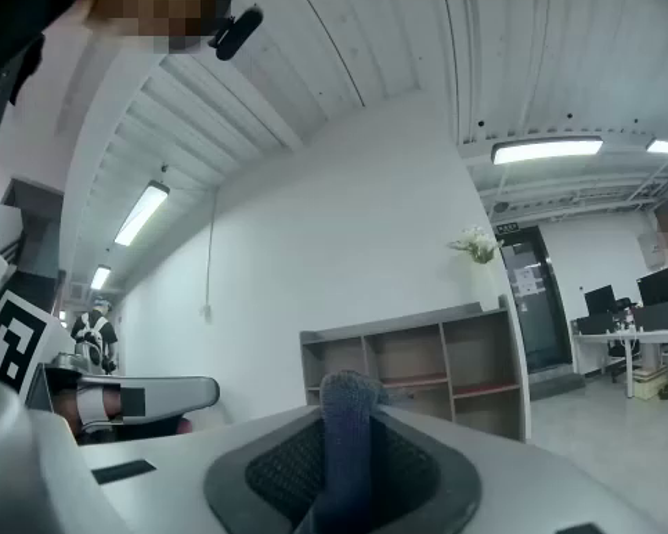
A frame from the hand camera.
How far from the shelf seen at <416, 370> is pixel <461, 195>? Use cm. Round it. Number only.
82
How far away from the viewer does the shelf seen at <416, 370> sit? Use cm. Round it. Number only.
74
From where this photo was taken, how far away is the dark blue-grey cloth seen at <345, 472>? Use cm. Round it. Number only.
7
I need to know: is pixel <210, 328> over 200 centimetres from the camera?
Nope.
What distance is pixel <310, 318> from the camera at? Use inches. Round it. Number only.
41
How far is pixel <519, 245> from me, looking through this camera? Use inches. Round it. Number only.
108
